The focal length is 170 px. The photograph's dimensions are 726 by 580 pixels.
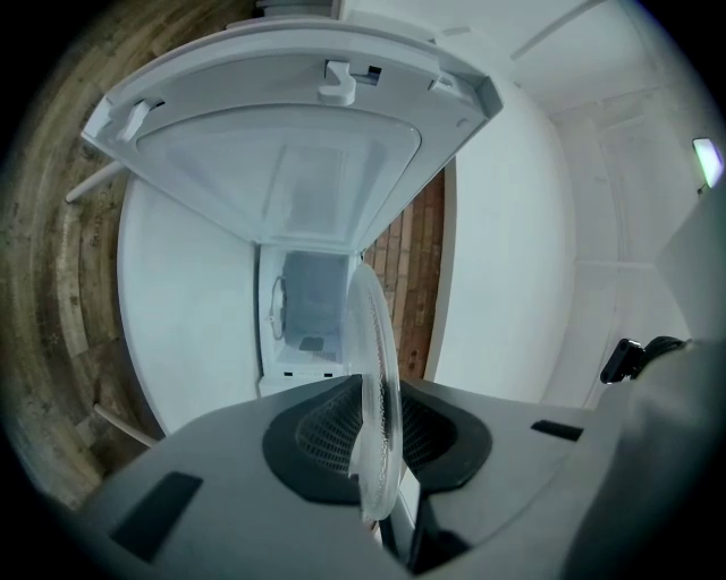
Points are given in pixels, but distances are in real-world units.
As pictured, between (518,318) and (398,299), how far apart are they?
0.79m

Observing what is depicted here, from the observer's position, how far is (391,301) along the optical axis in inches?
30.81

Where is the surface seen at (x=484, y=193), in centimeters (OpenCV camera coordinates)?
(57.5, -47.6, 67.9)

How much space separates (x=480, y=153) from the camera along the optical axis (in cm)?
65.1

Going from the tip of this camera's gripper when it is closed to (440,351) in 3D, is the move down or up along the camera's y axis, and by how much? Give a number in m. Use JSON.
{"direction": "down", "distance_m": 0.229}

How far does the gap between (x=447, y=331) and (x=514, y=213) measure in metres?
0.77

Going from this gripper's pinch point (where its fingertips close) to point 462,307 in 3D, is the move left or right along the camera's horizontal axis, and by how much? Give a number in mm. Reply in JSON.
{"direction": "right", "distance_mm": 420}

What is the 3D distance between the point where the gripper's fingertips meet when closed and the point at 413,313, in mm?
740

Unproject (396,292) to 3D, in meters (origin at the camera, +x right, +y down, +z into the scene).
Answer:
(0.134, 0.014, 0.783)

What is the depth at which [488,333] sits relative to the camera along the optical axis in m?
0.78

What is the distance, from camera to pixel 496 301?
76.9 centimetres

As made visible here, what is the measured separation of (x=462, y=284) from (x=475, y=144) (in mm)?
753

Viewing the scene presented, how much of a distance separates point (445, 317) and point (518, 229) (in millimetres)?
702

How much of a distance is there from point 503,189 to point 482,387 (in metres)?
1.15

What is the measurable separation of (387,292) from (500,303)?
62.0 cm

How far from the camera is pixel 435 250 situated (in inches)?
31.66

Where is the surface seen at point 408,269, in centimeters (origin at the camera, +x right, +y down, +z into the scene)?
(19.4, -9.8, 78.4)

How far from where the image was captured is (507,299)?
0.79 meters

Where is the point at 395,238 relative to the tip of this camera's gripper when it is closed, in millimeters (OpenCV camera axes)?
(119, -287, 644)

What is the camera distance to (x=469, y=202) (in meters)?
0.66

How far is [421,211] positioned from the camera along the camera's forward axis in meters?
0.77

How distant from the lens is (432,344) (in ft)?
2.43
